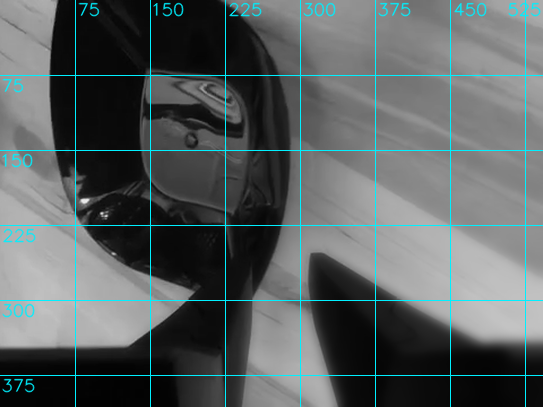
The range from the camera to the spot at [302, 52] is 112 millimetres.
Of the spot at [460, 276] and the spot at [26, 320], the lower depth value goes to the spot at [460, 276].
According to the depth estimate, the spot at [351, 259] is 125 millimetres from the camera.
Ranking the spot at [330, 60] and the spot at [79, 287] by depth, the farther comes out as the spot at [79, 287].
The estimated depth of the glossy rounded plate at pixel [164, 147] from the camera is 127 millimetres.
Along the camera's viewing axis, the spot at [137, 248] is 128 millimetres out.
